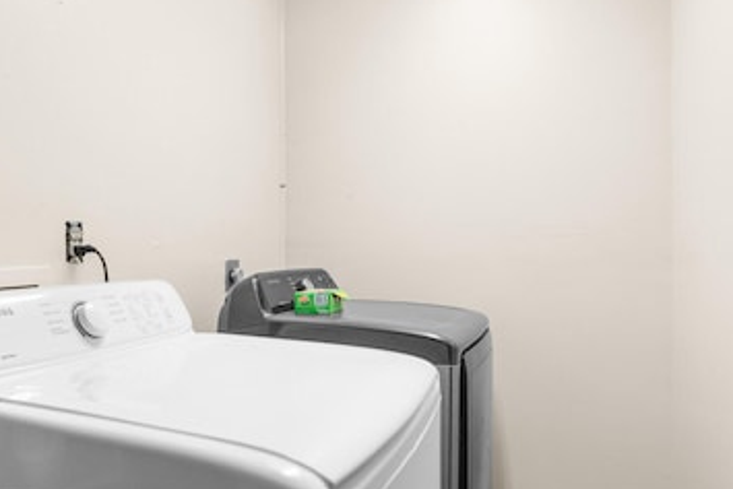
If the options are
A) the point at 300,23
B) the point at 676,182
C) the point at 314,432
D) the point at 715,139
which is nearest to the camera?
the point at 314,432

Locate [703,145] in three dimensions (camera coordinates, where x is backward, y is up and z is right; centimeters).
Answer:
(-178, 28, 93)

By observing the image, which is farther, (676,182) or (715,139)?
(676,182)

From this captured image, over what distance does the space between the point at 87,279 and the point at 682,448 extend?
6.20 ft

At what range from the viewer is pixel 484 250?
2303 millimetres

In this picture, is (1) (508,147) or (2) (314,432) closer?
(2) (314,432)

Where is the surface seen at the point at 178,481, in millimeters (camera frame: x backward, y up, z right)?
(-569, -243, -195)

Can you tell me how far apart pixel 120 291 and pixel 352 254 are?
1382mm

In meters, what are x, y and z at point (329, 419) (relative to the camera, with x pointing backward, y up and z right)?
(-0.68, -0.21, -0.05)

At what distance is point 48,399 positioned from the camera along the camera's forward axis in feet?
2.27

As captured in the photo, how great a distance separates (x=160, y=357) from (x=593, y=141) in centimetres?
180

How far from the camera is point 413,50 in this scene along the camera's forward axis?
239cm

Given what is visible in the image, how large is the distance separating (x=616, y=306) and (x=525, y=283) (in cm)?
31

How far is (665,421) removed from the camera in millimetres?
2178

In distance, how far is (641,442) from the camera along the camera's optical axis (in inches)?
86.1

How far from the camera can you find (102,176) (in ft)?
4.60

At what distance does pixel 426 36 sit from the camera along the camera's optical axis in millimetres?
2373

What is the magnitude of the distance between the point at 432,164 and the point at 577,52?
65cm

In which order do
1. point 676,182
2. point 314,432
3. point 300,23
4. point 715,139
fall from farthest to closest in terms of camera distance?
point 300,23
point 676,182
point 715,139
point 314,432

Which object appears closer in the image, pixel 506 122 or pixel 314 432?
pixel 314 432

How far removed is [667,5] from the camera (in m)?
2.19

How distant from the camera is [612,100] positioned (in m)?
2.22

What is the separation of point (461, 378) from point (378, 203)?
44.9 inches
